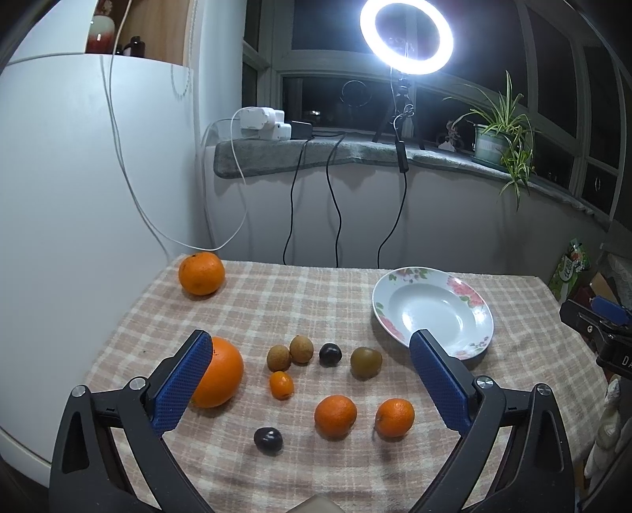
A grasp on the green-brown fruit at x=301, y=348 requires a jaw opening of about 26 mm.
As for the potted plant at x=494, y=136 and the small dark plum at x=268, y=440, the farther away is the potted plant.
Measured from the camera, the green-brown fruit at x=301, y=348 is 246 mm away.
